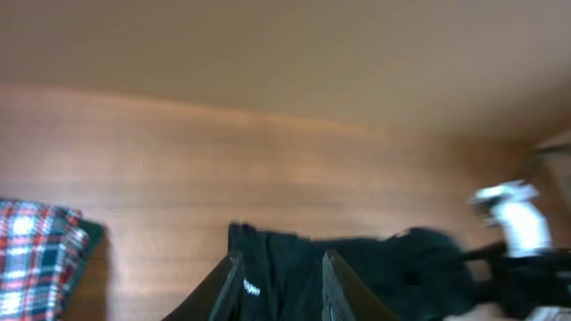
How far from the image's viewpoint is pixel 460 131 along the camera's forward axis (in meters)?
0.808

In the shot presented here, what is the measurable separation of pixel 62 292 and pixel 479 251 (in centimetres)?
48.8

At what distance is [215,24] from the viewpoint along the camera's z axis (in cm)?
47.3

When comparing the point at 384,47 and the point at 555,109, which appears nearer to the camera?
the point at 384,47

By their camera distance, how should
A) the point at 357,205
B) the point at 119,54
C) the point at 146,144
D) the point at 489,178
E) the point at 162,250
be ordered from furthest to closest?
the point at 489,178
the point at 357,205
the point at 146,144
the point at 119,54
the point at 162,250

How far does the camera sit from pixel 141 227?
0.483 m

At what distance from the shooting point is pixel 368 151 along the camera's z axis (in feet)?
2.333

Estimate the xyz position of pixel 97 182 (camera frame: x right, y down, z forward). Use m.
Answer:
(-0.331, 0.037, 0.503)

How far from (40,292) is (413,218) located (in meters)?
0.644

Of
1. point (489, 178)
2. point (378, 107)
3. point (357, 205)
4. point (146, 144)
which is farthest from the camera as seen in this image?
point (489, 178)

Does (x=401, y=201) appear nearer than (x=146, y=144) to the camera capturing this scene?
No

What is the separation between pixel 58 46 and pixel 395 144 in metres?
0.739

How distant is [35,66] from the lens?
523 mm

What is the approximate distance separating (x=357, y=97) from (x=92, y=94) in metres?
0.562

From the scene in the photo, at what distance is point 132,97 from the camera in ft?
1.983

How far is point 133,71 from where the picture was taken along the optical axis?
547 mm

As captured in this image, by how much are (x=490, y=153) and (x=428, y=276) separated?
24.65 inches

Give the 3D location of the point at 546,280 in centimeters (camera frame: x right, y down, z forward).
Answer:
(24.5, 11.3, 27.0)

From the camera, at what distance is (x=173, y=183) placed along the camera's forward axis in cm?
53.9

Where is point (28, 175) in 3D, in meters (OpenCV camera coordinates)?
(-0.433, 0.024, 0.480)

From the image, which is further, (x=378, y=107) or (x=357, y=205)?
(x=378, y=107)

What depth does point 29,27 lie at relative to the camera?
0.458 m

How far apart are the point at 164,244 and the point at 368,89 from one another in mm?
508
